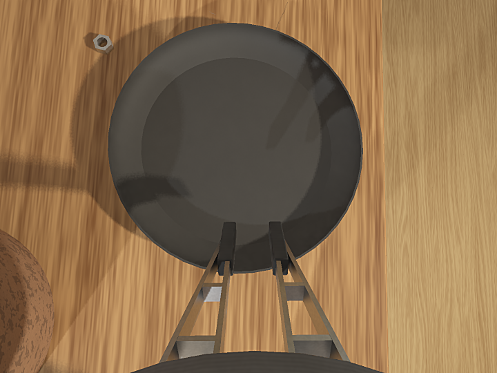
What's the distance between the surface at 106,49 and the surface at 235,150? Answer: About 102 mm
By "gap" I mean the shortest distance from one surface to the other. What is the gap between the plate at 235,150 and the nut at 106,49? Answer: About 30 mm
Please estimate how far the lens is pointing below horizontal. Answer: About 82°
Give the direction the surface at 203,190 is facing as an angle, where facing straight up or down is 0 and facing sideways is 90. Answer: About 0°
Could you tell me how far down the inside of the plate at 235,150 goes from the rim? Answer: About 14 mm
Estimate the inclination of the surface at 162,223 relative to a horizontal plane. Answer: About 31°
